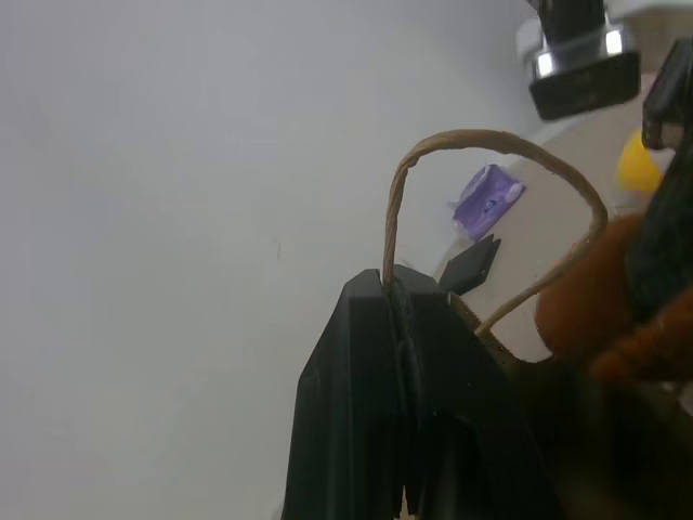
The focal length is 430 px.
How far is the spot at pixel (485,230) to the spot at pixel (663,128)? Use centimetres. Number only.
51.8
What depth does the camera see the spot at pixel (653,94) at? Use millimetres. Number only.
162
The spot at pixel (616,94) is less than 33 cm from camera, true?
yes
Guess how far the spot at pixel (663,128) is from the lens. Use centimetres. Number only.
16.3
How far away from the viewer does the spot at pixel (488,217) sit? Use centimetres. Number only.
67.3
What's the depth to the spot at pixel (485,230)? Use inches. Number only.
26.5
